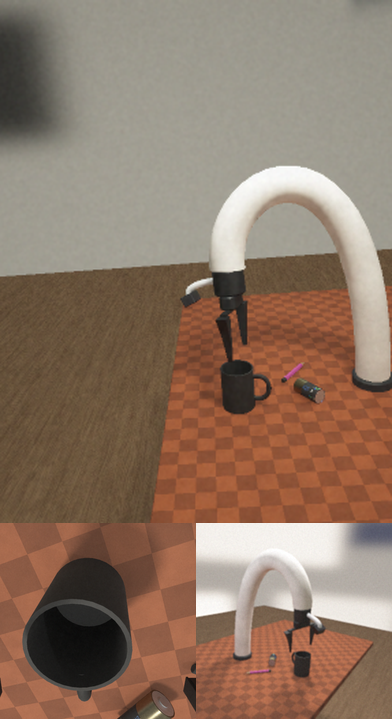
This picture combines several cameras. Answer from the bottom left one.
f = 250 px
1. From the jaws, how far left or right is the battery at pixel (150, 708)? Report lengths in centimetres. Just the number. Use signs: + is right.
+6.7
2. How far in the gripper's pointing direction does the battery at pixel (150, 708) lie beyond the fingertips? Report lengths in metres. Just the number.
0.094
